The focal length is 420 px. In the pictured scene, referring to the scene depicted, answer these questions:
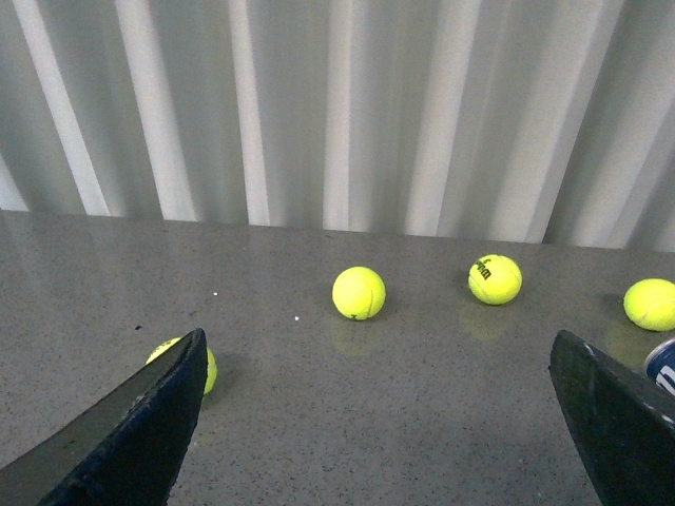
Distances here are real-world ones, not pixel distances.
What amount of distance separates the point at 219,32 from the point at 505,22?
40.5 centimetres

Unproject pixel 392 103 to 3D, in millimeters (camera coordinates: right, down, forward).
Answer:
(87, -241, 652)

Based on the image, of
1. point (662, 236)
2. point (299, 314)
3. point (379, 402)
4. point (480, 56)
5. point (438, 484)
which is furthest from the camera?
point (662, 236)

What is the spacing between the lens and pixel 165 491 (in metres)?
0.082

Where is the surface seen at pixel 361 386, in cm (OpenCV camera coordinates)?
(2.6, 13.6, 45.1)

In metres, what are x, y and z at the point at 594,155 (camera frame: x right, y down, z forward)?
(0.421, -0.170, 0.682)

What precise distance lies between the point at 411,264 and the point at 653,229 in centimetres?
44.0

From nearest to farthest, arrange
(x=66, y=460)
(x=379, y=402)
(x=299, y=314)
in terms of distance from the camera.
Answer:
(x=66, y=460) < (x=379, y=402) < (x=299, y=314)

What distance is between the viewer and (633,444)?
7.5 cm

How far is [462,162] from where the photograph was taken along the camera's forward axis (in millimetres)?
684

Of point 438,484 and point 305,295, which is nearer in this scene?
point 438,484

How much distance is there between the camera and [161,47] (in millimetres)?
604

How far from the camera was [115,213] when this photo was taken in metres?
0.771

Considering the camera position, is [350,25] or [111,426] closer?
[111,426]

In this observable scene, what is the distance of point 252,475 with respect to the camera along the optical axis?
0.360m

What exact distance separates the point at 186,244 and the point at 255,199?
14.1 centimetres

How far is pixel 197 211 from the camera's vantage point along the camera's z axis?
76.9 centimetres

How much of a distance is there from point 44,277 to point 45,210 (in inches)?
10.79

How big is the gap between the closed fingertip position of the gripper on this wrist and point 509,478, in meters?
0.348

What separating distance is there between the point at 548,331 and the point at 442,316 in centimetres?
13.8

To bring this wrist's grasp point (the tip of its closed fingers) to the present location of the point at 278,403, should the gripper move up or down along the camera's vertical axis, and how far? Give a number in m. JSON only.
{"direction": "down", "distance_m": 0.125}

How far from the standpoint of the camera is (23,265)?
0.622 meters

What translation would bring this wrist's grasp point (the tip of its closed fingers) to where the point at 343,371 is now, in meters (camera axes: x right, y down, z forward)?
(-0.002, 0.103, 0.366)

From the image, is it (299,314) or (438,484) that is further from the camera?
(299,314)

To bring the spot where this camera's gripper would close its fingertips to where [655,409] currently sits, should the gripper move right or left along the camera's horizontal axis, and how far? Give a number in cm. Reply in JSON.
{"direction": "right", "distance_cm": 4.6}

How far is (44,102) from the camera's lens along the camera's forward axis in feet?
2.203

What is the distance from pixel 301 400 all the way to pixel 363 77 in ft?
1.503
